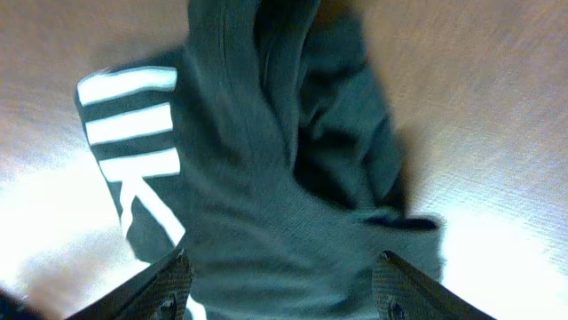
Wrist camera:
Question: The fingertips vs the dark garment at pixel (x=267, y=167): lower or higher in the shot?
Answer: Lower.

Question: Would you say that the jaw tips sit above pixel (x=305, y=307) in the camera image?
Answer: Yes.

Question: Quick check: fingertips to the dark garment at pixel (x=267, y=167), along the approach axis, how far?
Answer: 102 millimetres.

